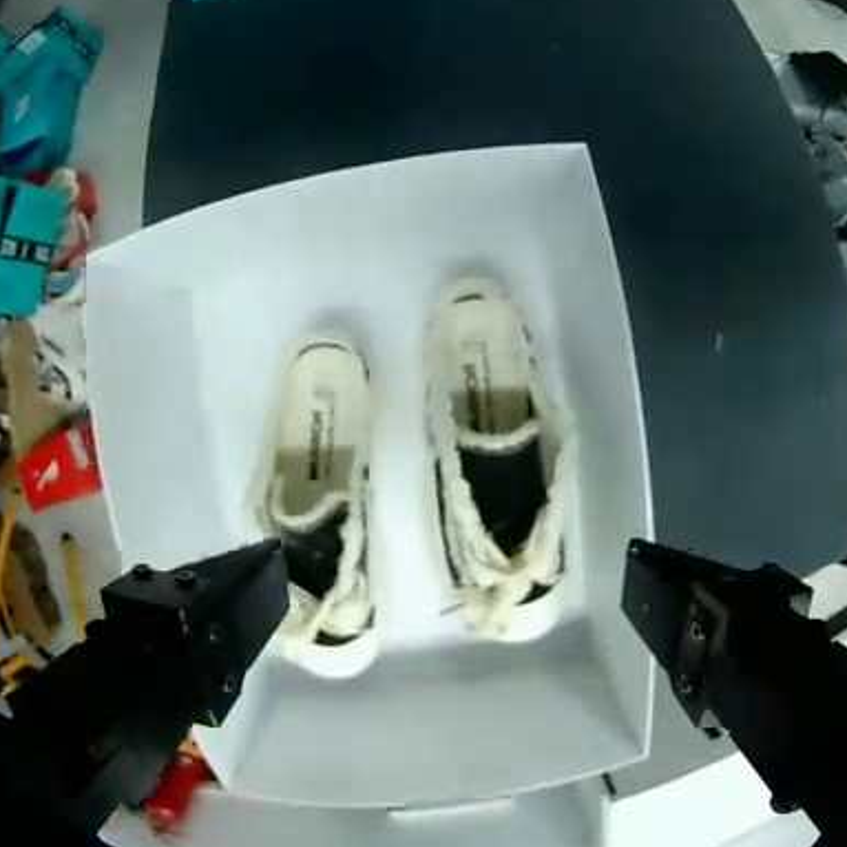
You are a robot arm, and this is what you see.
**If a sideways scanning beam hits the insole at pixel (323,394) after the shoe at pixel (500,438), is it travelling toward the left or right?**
left

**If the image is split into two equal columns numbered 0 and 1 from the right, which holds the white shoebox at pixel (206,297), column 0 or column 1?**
column 1

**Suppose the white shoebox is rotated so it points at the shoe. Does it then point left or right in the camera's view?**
right

